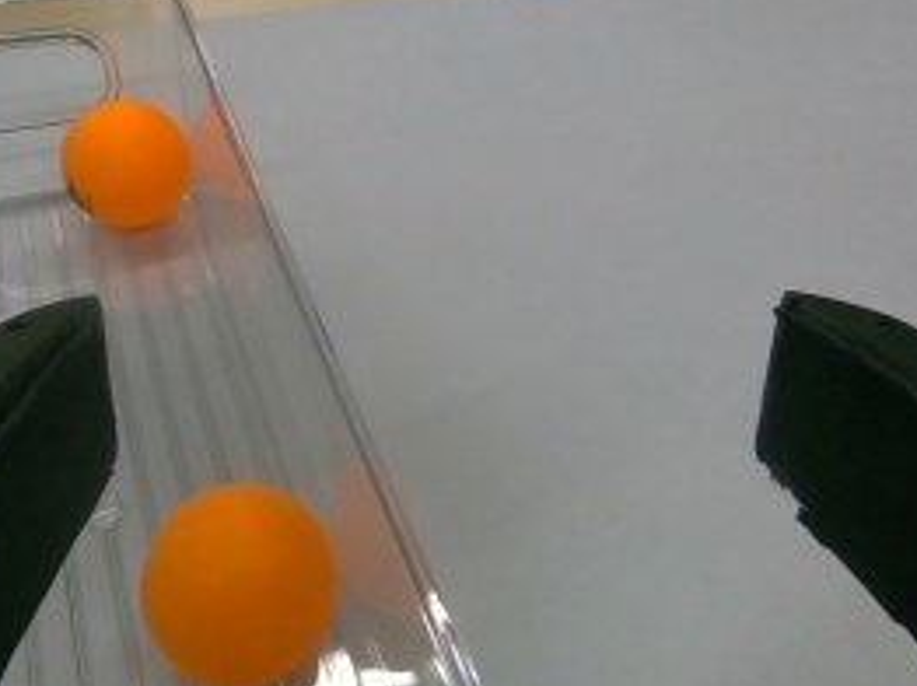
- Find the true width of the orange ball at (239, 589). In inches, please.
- Something like 1.5 in.
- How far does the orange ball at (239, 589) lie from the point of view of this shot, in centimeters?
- About 14.7 cm.
